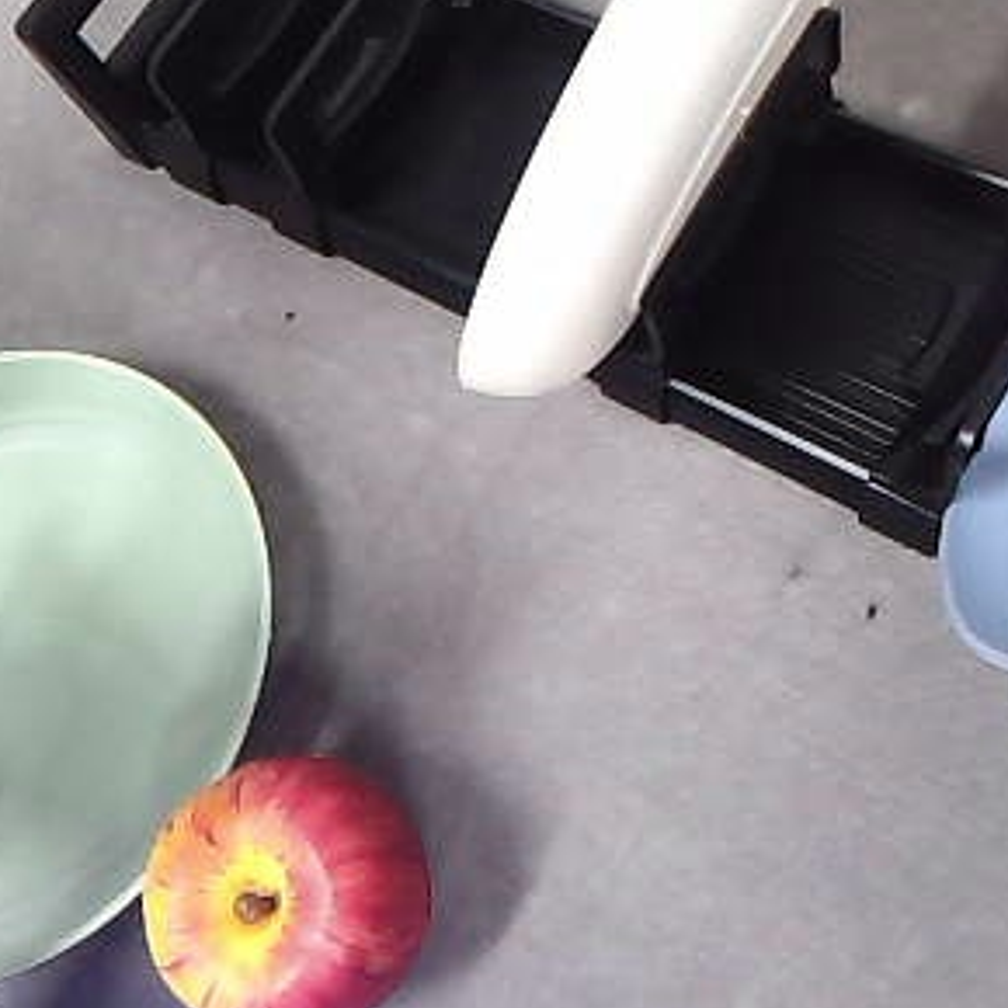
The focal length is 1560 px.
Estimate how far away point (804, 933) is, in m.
0.417
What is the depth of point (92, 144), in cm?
58.3
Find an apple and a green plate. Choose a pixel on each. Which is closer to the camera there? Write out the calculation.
Apple: pixel (286, 881), depth ≈ 39.3 cm
Green plate: pixel (46, 505), depth ≈ 52.2 cm
Depths: 39.3 < 52.2
Answer: apple
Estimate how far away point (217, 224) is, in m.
0.556
